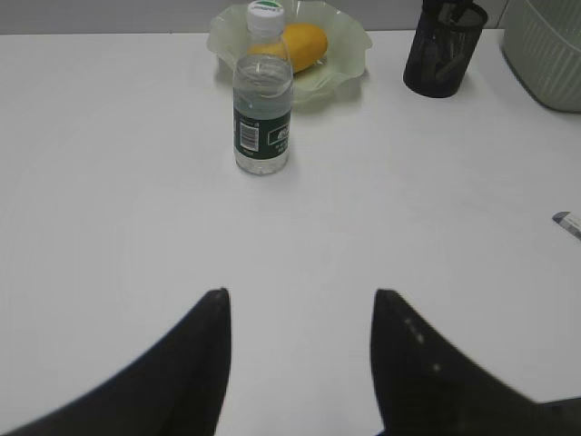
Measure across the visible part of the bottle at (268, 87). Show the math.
True span ≈ 5.2 cm
Edge pixels: (233, 87), (291, 87)
Span in pixels = 291 − 233 = 58 px
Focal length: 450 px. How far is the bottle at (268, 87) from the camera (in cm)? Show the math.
Depth = focal length × true span / span in pixels = 450 × 5.2 / 58 = 40.3 cm
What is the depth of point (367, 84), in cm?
60.4
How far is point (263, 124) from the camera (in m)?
0.408
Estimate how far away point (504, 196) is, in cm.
47.3
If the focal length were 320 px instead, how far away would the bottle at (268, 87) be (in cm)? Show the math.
Depth = focal length × true span / span in pixels = 320 × 5.2 / 58 = 28.7 cm
